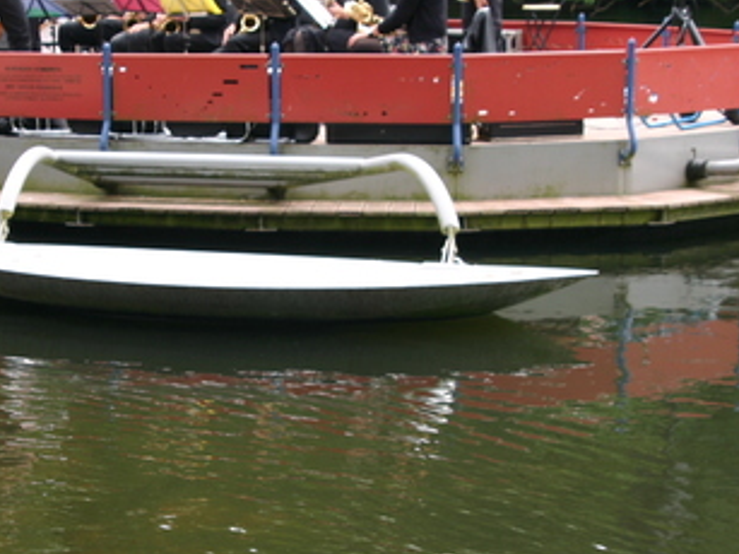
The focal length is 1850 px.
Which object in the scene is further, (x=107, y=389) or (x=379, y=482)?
(x=107, y=389)

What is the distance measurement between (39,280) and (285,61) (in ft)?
9.40

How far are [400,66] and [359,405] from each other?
159 inches

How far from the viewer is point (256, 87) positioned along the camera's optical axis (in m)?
12.4

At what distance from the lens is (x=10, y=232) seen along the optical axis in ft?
42.2

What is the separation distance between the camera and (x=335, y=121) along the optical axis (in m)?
12.4

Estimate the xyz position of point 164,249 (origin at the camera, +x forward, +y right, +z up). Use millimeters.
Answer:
(12223, -1356, 184)

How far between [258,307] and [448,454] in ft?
7.46

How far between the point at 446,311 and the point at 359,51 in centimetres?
334

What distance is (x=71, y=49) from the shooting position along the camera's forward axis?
15.4 metres

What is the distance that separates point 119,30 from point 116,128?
211 centimetres

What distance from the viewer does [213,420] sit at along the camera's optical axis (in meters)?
8.55

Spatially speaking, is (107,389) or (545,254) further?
(545,254)

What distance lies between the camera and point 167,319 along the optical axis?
1053 cm

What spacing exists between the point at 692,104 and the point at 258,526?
22.9 feet

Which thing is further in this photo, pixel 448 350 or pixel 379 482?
pixel 448 350

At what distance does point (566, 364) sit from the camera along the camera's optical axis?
9702 mm

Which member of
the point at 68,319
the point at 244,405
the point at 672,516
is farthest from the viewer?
the point at 68,319

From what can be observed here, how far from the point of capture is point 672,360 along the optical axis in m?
9.80

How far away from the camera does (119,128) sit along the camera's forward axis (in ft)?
43.4

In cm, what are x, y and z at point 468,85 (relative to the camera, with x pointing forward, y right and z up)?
(1242, 66, 128)

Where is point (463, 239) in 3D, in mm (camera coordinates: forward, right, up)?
(12670, 640, 255)

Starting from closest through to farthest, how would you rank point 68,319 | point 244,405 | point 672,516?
point 672,516 < point 244,405 < point 68,319
